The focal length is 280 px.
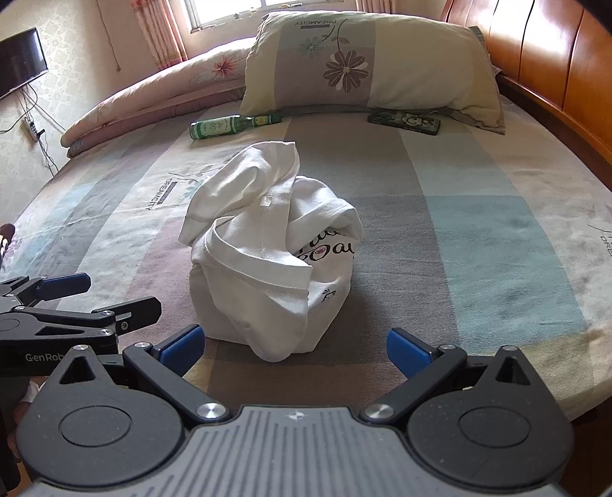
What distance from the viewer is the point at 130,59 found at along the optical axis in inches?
72.45

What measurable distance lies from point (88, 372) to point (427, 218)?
0.374 metres

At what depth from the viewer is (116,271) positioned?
388 mm

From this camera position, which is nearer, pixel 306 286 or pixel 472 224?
pixel 306 286

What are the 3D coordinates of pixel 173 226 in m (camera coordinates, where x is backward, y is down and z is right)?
(-0.431, -0.059, -0.197)

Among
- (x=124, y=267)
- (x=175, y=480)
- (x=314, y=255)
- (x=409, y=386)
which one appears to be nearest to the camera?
(x=175, y=480)

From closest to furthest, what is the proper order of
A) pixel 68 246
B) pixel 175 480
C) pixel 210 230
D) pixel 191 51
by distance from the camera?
pixel 175 480 → pixel 210 230 → pixel 68 246 → pixel 191 51

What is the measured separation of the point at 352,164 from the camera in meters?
0.455

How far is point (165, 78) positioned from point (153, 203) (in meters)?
0.667

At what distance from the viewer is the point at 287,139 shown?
22.22 inches

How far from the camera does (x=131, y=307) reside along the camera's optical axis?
15.2cm

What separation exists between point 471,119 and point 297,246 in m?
0.575

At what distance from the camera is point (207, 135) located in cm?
66.2

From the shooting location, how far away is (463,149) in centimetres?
44.6

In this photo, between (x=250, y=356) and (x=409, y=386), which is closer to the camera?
(x=409, y=386)

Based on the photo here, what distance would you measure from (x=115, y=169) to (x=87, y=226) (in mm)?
285

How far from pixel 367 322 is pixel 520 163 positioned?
0.451 metres

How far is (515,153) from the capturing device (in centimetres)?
41.6

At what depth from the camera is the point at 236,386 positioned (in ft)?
0.810

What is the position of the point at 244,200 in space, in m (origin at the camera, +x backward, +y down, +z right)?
(-0.264, -0.059, -0.048)

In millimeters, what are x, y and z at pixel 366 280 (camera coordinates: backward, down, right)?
(-298, 18, 76)

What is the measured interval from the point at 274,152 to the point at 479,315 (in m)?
0.270

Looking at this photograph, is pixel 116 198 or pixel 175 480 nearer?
pixel 175 480
